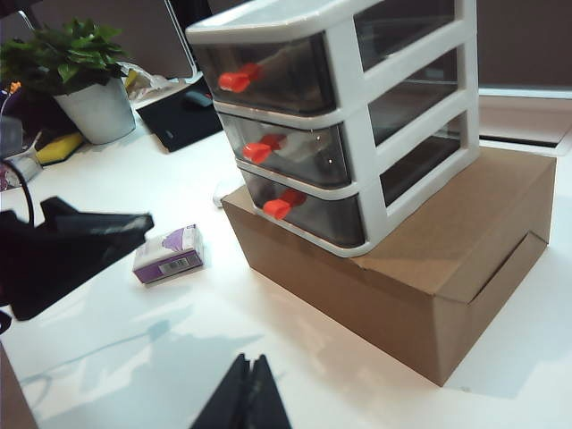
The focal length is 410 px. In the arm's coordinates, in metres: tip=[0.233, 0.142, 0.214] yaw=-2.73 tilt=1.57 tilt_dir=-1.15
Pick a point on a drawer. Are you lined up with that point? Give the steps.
Drawer: at (334, 221)
Going straight down, the gripper lands: below the picture
Offset right in the picture: about 0.018 m
Offset up in the picture: about 0.174 m
Picture right, in the arm's axes = (cos(yaw), sin(yaw)) = (cos(-2.73), sin(-2.73)) = (-0.916, -0.400)
Picture up, in the arm's axes = (-sin(yaw), cos(yaw)) = (0.400, -0.916)
Move = offset right * picture right + offset up * picture up = 0.018 * (-0.916, -0.400) + 0.174 * (0.400, -0.916) = (0.053, -0.167) m
Goal = tip + move = (0.233, 0.142) + (0.053, -0.167) = (0.286, -0.025) m
Distance to move = sqrt(0.053^2 + (-0.167)^2) = 0.175 m
Lined up (within 0.02 m)? 0.175 >= 0.02, so no
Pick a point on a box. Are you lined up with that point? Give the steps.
Box: at (172, 254)
Going straight down, the gripper lands: below the picture
Offset right in the picture: about -0.175 m
Offset up in the picture: about 0.301 m
Picture right, in the arm's axes = (cos(yaw), sin(yaw)) = (cos(-2.73), sin(-2.73)) = (-0.916, -0.400)
Picture up, in the arm's axes = (-sin(yaw), cos(yaw)) = (0.400, -0.916)
Move = offset right * picture right + offset up * picture up = -0.175 * (-0.916, -0.400) + 0.301 * (0.400, -0.916) = (0.281, -0.206) m
Goal = tip + move = (0.233, 0.142) + (0.281, -0.206) = (0.514, -0.064) m
Distance to move = sqrt(0.281^2 + (-0.206)^2) = 0.348 m
Lined up (within 0.02 m)? 0.348 >= 0.02, so no
